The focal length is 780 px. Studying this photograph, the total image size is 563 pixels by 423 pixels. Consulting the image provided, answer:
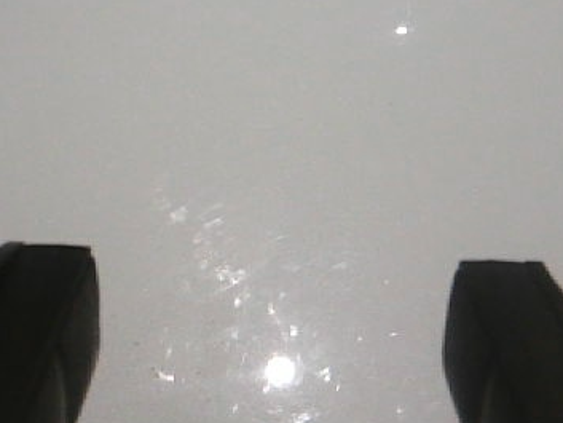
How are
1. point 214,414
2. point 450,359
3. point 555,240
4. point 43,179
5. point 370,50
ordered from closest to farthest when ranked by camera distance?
point 450,359
point 214,414
point 555,240
point 43,179
point 370,50

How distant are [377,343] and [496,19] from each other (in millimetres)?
266

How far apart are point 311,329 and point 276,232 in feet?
0.209

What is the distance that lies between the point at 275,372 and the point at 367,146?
0.153 m

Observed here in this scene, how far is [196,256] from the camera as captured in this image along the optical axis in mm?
418

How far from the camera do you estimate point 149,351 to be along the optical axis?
383 mm

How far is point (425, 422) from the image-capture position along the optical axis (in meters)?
0.346

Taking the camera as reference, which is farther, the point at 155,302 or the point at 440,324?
the point at 155,302

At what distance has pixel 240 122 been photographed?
0.485 metres

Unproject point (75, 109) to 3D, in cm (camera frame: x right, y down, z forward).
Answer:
(-13.5, -6.7, 51.0)

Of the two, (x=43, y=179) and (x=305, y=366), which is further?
(x=43, y=179)

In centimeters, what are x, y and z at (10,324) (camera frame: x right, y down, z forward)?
(-3.2, 1.3, 9.4)

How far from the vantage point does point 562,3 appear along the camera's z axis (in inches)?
20.91

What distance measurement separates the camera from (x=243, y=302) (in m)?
0.395

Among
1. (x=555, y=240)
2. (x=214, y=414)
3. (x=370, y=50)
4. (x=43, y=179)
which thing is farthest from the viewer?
(x=370, y=50)

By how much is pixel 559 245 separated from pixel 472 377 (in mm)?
319

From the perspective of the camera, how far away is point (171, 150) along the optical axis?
1.555 feet

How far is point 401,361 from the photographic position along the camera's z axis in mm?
366

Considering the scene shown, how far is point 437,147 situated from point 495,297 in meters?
0.360

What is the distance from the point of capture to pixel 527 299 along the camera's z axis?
0.330 feet

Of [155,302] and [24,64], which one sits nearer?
[155,302]

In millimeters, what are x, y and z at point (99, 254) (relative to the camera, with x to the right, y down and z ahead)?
(-98, 23, 426)

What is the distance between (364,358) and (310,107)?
17.8cm
